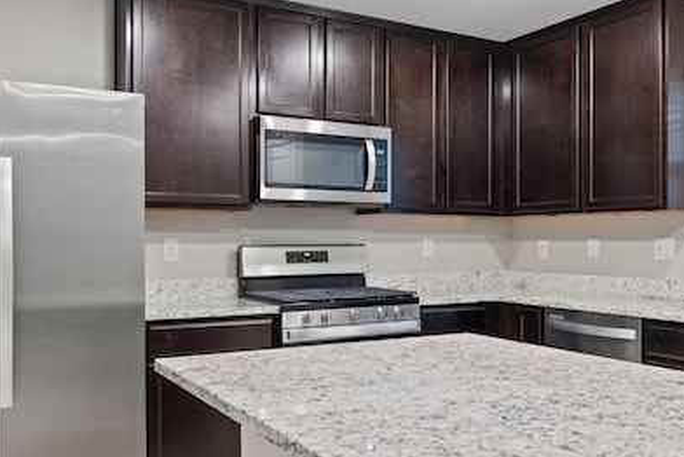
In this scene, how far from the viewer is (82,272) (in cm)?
272

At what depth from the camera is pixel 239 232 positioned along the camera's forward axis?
385 cm

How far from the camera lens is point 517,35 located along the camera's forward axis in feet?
13.8

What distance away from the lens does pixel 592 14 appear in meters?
3.70

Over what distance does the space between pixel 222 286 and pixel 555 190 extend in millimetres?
1897

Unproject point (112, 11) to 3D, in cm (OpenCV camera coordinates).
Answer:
(-112, -107, 362)

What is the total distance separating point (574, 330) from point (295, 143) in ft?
5.48

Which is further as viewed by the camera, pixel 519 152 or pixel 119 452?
pixel 519 152

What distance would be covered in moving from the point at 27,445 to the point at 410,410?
1.96 metres

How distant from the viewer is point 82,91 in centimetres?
276

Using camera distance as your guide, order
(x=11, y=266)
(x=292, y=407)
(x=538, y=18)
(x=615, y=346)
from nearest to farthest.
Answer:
(x=292, y=407)
(x=11, y=266)
(x=615, y=346)
(x=538, y=18)

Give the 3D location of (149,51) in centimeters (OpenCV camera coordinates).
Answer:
(-88, -81, 336)

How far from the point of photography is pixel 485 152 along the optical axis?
4.27m

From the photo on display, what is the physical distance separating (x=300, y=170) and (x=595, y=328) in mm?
1635

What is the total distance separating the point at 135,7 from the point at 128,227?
1.15 m

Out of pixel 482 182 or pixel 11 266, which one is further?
pixel 482 182

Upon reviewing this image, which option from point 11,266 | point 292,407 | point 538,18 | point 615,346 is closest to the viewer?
point 292,407

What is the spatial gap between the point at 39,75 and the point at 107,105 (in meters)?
0.89

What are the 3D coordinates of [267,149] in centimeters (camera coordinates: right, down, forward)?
(-36, -39, 354)

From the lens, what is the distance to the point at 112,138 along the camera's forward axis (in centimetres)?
280

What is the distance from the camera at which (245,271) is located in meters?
3.78

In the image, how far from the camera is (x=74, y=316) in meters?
2.71

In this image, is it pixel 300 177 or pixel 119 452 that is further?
pixel 300 177
